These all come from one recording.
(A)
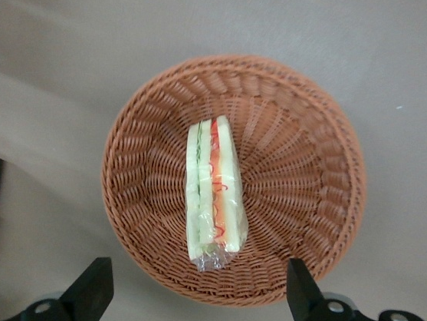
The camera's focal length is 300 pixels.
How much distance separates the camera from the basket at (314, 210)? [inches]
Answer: ~14.1 in
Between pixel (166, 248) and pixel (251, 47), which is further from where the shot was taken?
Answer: pixel (166, 248)
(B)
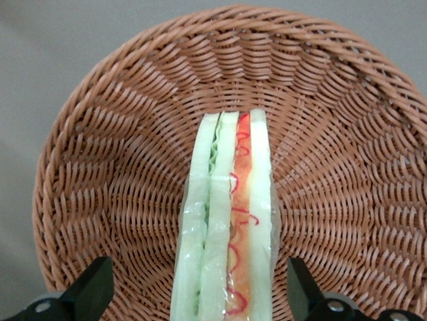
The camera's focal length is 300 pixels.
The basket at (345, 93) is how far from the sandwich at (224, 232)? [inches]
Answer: ~5.3 in
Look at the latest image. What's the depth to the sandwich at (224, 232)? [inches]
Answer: ~6.2 in
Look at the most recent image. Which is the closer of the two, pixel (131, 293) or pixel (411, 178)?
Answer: pixel (411, 178)
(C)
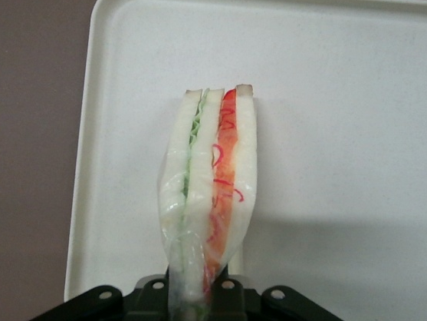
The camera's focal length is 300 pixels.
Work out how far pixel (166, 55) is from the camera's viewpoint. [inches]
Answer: ~8.7 in
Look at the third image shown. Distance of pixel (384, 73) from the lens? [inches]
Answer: ~8.2 in
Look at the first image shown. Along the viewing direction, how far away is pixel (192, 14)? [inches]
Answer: ~13.3 in
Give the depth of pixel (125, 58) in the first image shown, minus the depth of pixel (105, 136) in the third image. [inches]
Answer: 5.4 in
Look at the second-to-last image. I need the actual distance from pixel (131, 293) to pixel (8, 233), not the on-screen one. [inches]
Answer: ~5.0 in
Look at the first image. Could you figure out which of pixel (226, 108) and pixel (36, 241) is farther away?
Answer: pixel (36, 241)
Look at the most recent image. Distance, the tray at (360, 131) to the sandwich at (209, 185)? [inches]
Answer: ~5.1 in
